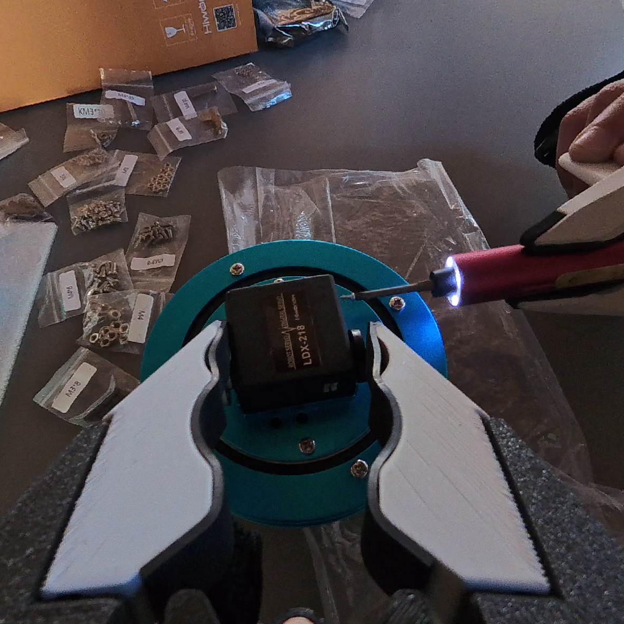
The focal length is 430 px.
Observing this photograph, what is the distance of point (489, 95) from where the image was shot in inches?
14.68

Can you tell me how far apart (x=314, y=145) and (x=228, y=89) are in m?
0.096

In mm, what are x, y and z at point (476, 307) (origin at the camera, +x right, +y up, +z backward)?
(99, 0, -265)

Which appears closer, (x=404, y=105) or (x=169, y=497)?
(x=169, y=497)

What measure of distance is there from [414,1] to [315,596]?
504mm

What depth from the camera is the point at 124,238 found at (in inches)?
11.84

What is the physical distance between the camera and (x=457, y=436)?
3.38 inches

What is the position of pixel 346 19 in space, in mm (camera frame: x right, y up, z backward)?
(30, 262, -435)

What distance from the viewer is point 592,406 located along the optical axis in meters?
0.233

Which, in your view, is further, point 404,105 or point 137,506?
point 404,105

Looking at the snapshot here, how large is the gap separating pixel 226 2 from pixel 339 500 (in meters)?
0.384

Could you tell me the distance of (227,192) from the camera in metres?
0.313

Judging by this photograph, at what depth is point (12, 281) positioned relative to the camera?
277 millimetres

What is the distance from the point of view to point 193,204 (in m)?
0.315

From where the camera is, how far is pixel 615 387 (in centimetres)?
23.8

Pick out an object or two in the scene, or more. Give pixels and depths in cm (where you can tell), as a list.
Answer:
- open orange cardboard box [15, 22]: 33.1 cm
- black box-shaped servo motor [286, 346]: 14.4 cm
- dark grey table [485, 77]: 38.5 cm
- teal round metal ring plate [289, 491]
- crumpled clear plastic bag [373, 217]

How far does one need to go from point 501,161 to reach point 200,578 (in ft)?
1.129
